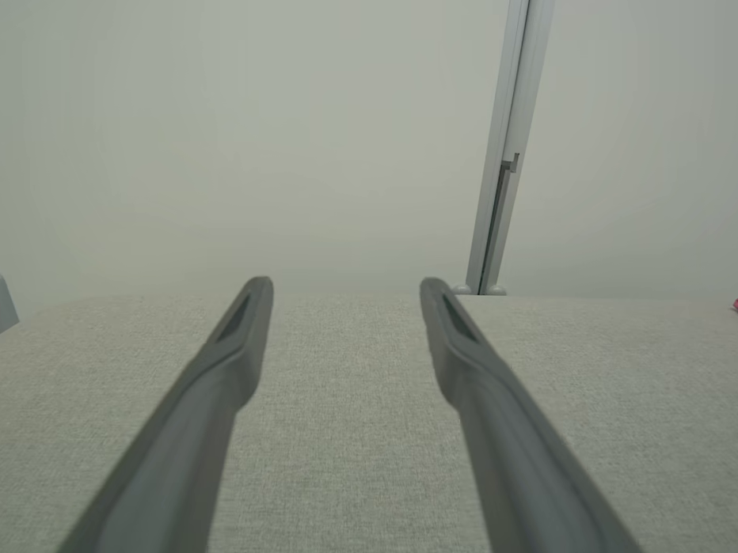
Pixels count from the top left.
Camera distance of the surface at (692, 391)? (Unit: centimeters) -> 32.4 cm
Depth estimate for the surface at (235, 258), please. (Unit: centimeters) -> 77.1 cm
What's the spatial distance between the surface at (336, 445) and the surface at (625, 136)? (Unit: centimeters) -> 72.8 cm
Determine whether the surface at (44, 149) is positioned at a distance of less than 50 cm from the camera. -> no
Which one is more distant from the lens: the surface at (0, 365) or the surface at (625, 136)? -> the surface at (625, 136)
